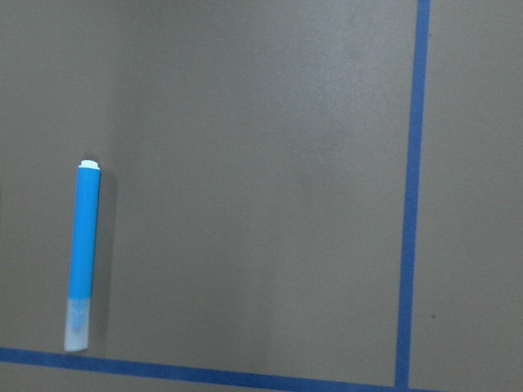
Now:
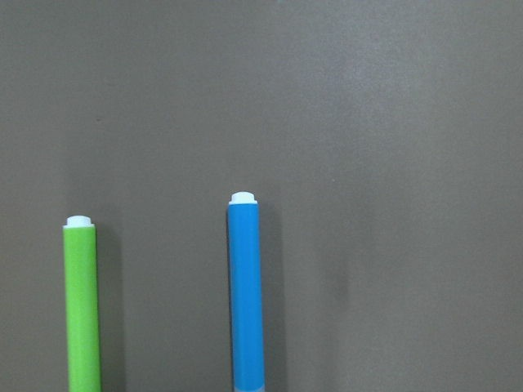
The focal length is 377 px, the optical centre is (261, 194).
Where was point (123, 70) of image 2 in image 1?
[18, 66]
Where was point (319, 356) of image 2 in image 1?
[133, 281]
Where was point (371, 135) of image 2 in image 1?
[190, 129]
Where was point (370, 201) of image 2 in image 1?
[183, 175]
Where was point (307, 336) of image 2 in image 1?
[127, 267]
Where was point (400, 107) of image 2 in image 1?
[213, 110]
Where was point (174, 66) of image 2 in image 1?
[55, 66]
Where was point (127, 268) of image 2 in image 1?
[3, 208]
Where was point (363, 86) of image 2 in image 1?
[189, 93]
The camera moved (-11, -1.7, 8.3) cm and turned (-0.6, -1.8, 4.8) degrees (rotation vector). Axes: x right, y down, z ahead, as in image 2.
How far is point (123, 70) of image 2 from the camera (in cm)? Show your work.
In image 1: (18, 66)
Lens distortion: small
Corrected for the turn = (18, 66) rotated by (0.6, 1.8, -4.8) degrees = (24, 84)
Shift in x = 24 - 123 = -99 px
Pixels from centre = 24 - 261 = -237 px
Depth = (focal length * move right - pixels from centre * move ahead) / shift = (377 * (-11) - (-237) * 8.3) / (-99) = (-4147 - (-1967.1)) / (-99) = -2179.9 / (-99) = 22.0 cm
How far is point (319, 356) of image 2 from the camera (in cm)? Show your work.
In image 1: (133, 281)
Lens distortion: small
Corrected for the turn = (133, 281) rotated by (0.6, 1.8, -4.8) degrees = (154, 286)
Shift in x = 154 - 319 = -165 px
Pixels from centre = 154 - 261 = -107 px
Depth = (focal length * move right - pixels from centre * move ahead) / shift = (377 * (-11) - (-107) * 8.3) / (-165) = (-4147 - (-888.1)) / (-165) = -3258.9 / (-165) = 19.8 cm
